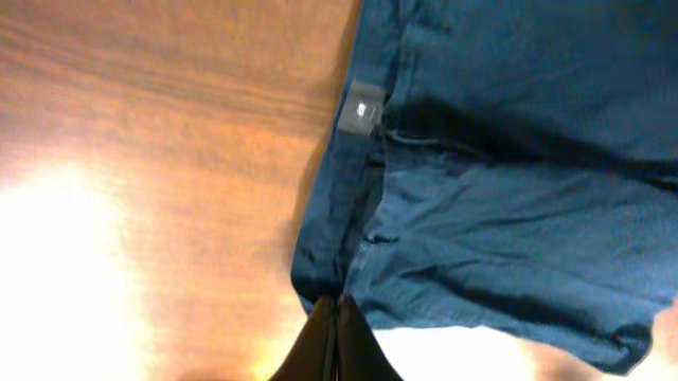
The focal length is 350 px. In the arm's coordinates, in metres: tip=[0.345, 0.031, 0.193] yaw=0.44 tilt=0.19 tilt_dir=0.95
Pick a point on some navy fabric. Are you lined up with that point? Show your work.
Navy fabric: pixel (491, 218)
Where the gripper would land: (300, 144)
Offset right in the image ≈ 0.182 m
Offset up in the image ≈ -0.077 m
Image right, in the arm's axes = (cos(yaw), sin(yaw)) = (cos(0.44), sin(0.44)) = (0.905, 0.426)
Image up, in the arm's axes = (-sin(yaw), cos(yaw)) = (-0.426, 0.905)
Move = offset right * image right + offset up * image up = 0.182 * (0.905, 0.426) + (-0.077) * (-0.426, 0.905) = (0.198, 0.008) m
Goal = tip + move = (0.345, 0.031) + (0.198, 0.008) = (0.543, 0.039) m
Length of the move = sqrt(0.198^2 + 0.008^2) = 0.198 m
Lined up (within 0.02 m)? 0.198 >= 0.02, so no
